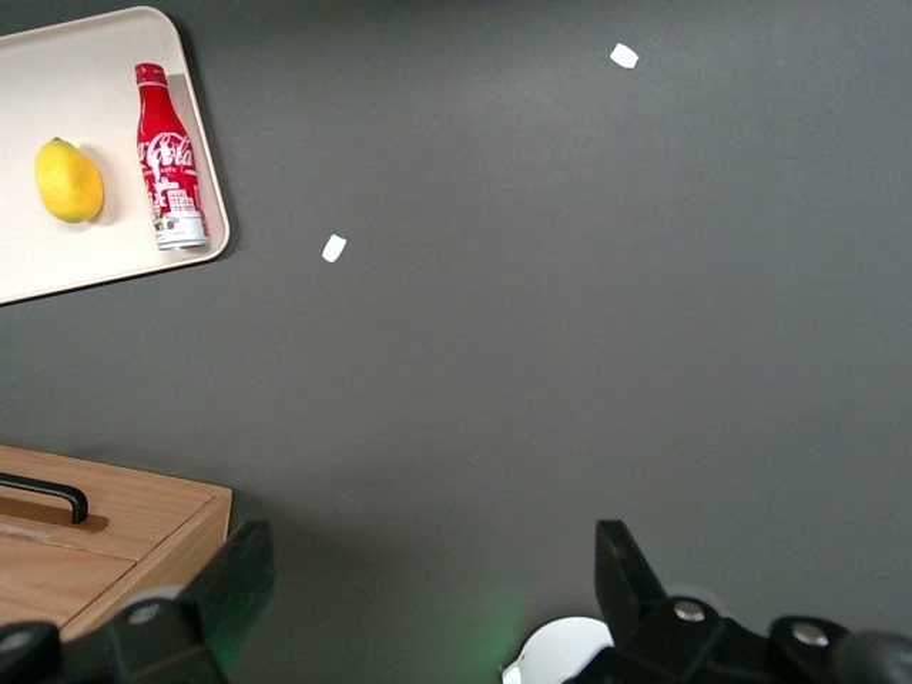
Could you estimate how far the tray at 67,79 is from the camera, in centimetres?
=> 59.1 cm
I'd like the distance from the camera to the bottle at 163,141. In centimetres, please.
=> 56.0 cm
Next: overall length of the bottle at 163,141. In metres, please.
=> 0.189 m
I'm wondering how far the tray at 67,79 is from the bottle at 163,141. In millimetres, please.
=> 148 mm
